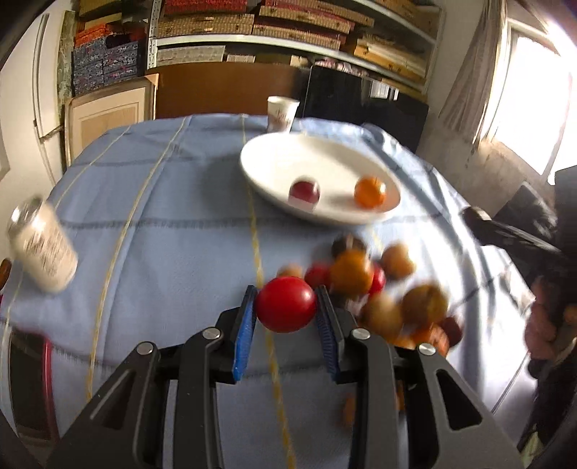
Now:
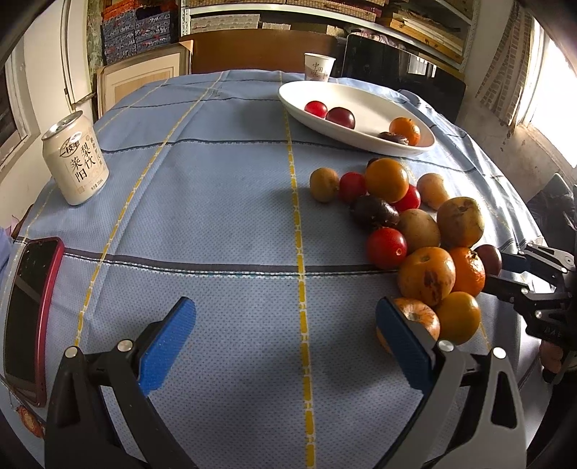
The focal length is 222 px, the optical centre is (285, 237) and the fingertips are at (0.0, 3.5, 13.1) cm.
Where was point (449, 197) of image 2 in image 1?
[414, 268]
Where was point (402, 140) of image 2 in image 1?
[367, 210]
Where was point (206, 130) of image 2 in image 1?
[169, 205]
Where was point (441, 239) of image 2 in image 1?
[404, 320]
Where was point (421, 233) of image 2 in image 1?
[384, 326]
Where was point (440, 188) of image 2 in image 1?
[405, 259]
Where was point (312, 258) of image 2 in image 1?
[284, 356]
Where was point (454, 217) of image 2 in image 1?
[416, 305]
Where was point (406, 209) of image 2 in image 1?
[372, 294]
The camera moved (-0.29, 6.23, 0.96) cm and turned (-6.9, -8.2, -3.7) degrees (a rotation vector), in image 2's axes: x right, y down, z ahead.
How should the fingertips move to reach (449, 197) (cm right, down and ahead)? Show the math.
In image 1: (414, 268)
Lens distortion: too large to triangulate
Depth ≈ 19.4 cm
Right of the camera ≈ 18.2 cm
Down from the camera ≈ -4.4 cm
Offset = (right, down, depth) - fingertips = (18.2, -4.4, 19.4) - (0.0, 3.5, 13.1) = (18.2, -7.9, 6.3) cm
Between the fingers? no
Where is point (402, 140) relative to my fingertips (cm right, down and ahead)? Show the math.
In image 1: (367, 210)
Lens distortion: too large to triangulate
Depth ≈ 22.9 cm
Right of the camera ≈ 14.5 cm
Down from the camera ≈ -12.0 cm
Offset = (right, down, depth) - fingertips = (14.5, -12.0, 22.9) - (0.0, 3.5, 13.1) = (14.5, -15.5, 9.8) cm
Between the fingers? no
